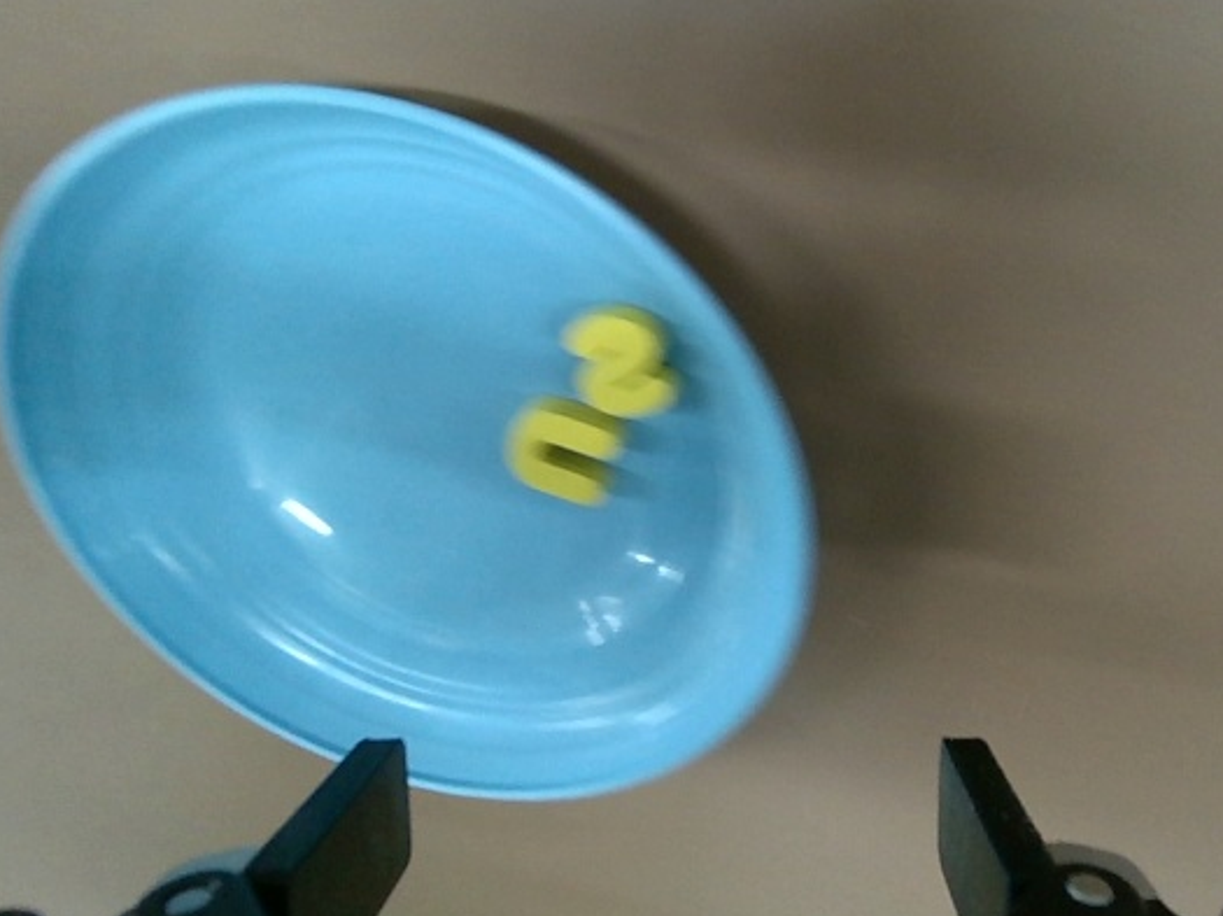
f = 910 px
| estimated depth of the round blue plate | 8 in. |
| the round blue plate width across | 8 in. |
